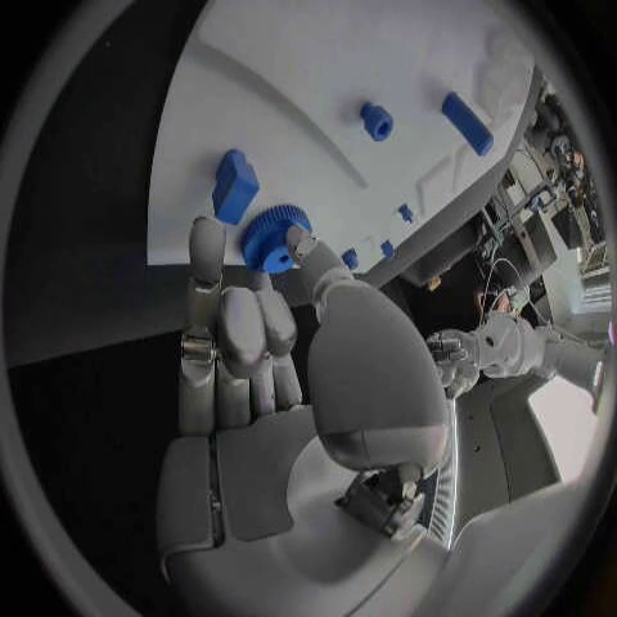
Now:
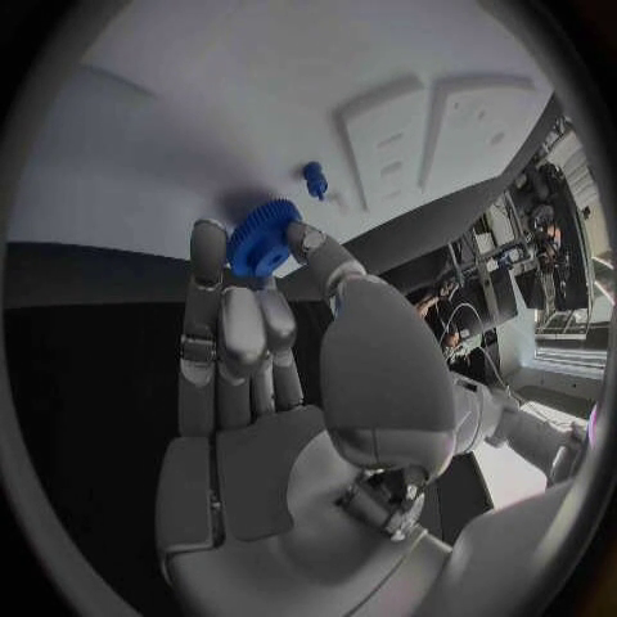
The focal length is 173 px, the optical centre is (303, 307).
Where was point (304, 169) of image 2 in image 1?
[399, 208]
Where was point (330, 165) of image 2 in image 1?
[410, 202]
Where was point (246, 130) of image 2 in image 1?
[385, 199]
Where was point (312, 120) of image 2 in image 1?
[408, 189]
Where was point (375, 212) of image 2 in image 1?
[428, 214]
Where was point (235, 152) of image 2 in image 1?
[377, 208]
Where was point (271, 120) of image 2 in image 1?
[395, 193]
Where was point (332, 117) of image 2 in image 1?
[415, 185]
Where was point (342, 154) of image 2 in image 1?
[416, 196]
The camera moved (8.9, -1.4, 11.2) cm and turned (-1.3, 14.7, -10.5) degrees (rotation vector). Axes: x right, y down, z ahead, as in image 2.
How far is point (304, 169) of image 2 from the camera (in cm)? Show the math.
Match in image 1: (399, 208)
Lens distortion: too large to triangulate
Depth ≈ 10.1 cm
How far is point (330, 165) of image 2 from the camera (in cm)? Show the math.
Match in image 1: (410, 202)
Lens distortion: too large to triangulate
Depth ≈ 10.3 cm
